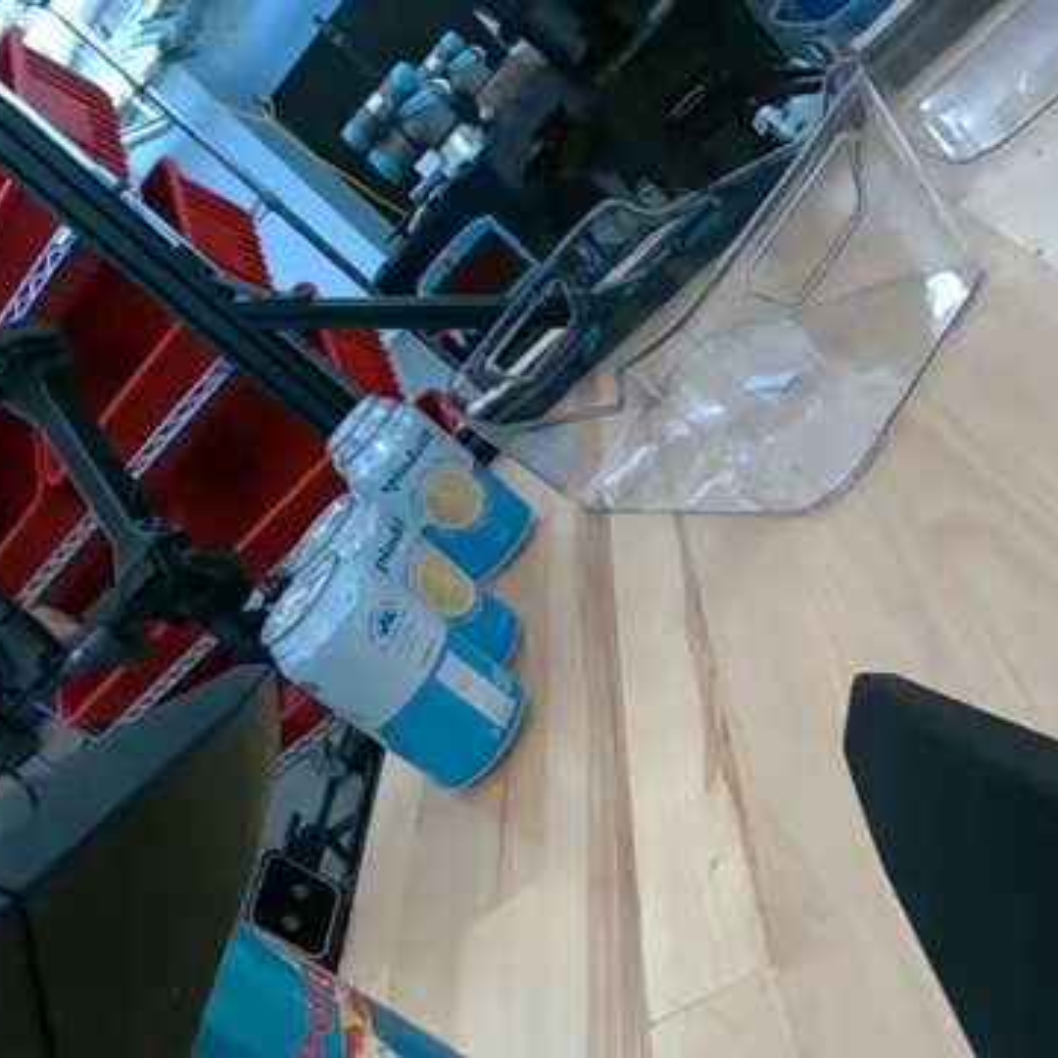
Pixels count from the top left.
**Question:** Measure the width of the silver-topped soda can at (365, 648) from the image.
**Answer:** 6.3 cm

